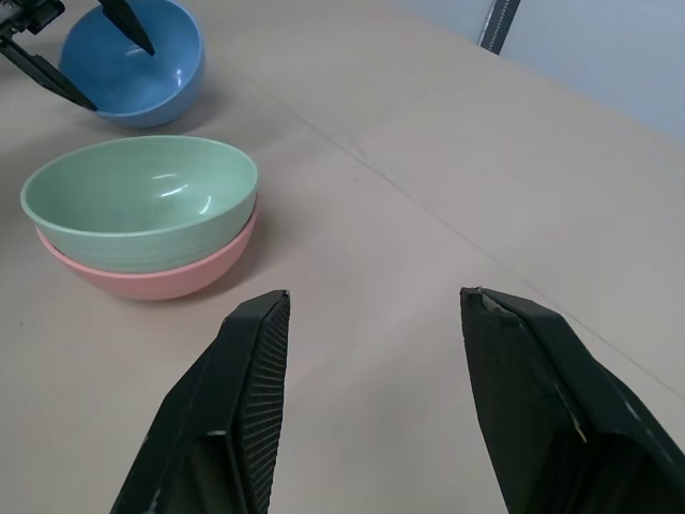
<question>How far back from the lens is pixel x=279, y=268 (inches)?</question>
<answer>12.1 inches.</answer>
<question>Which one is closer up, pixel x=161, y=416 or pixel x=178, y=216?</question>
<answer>Pixel x=161, y=416.</answer>
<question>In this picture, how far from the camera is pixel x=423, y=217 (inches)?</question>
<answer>14.5 inches.</answer>
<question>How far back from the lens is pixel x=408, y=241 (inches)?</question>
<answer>13.6 inches.</answer>
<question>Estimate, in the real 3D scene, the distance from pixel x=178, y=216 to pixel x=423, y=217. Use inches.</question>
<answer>7.9 inches.</answer>
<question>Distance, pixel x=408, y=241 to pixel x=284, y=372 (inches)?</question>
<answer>10.5 inches.</answer>
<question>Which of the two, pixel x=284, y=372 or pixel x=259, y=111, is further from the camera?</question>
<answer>Pixel x=259, y=111.</answer>
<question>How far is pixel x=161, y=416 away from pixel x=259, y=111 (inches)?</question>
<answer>16.9 inches.</answer>
